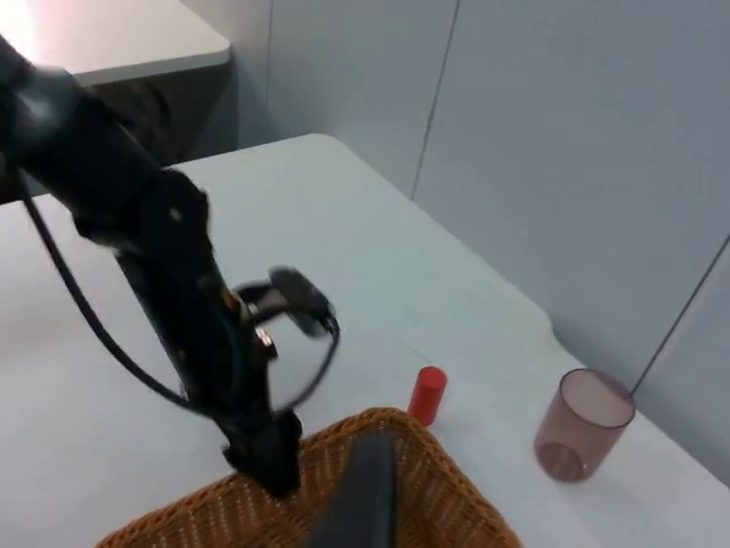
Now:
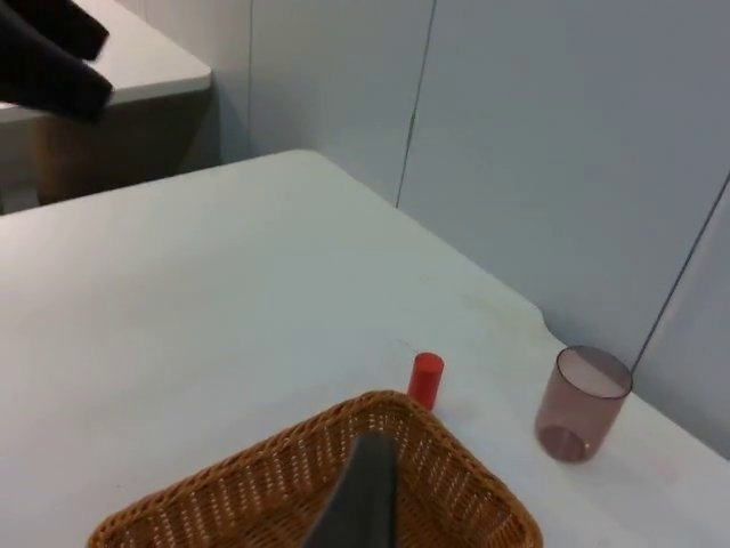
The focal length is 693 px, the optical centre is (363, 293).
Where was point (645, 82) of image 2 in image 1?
[667, 102]
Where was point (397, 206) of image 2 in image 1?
[412, 198]
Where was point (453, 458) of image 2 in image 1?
[449, 482]
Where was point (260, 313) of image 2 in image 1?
hidden
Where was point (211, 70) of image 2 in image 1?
[230, 43]
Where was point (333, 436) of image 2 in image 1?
[332, 454]
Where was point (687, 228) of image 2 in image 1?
[701, 253]
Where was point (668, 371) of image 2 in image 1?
[674, 390]
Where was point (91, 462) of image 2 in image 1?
[96, 469]
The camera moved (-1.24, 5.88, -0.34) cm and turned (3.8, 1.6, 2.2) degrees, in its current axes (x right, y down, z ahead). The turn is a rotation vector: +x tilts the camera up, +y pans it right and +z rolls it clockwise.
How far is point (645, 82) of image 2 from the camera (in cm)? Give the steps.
In image 1: (667, 102)
Lens distortion: small
Without the rotation = (667, 102) rotated by (-3.8, -1.6, -2.2) degrees = (633, 142)
Disparity in y = 142 - 82 = 60 px
Pixels from centre = 142 - 293 = -151 px
Depth = (focal length * move down - pixels from centre * move ahead) / disparity = (693 * 5.88 - (-151) * (-0.34)) / 60 = (4074.84 - 51.34) / 60 = 4023.5 / 60 = 67.1 cm
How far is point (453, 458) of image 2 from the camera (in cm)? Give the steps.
In image 1: (449, 482)
Lens distortion: small
Without the rotation = (449, 482) rotated by (-3.8, -1.6, -2.2) degrees = (439, 528)
Disparity in y = 528 - 458 = 70 px
Pixels from centre = 528 - 293 = 235 px
Depth = (focal length * move down - pixels from centre * move ahead) / disparity = (693 * 5.88 - 235 * (-0.34)) / 70 = (4074.84 - (-79.9)) / 70 = 4154.74 / 70 = 59.4 cm
